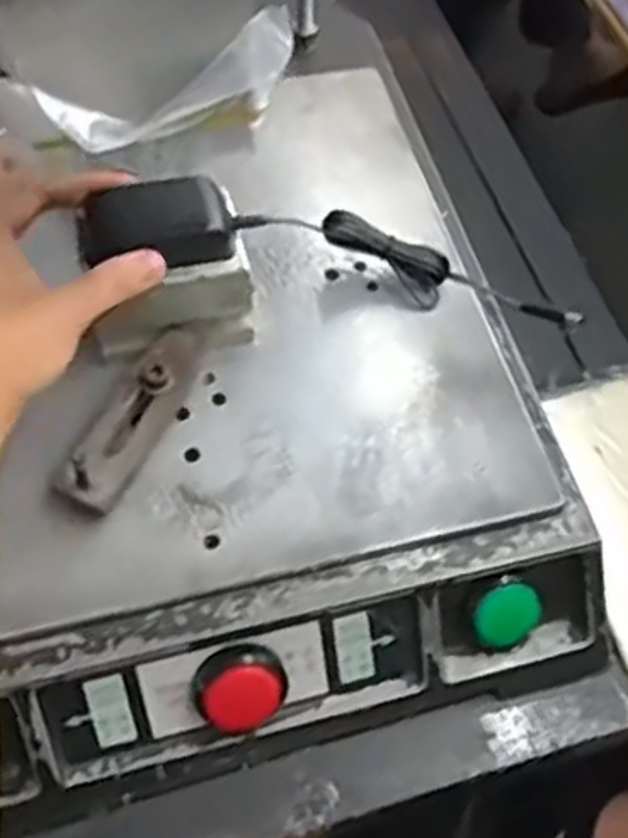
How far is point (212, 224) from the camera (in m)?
0.536
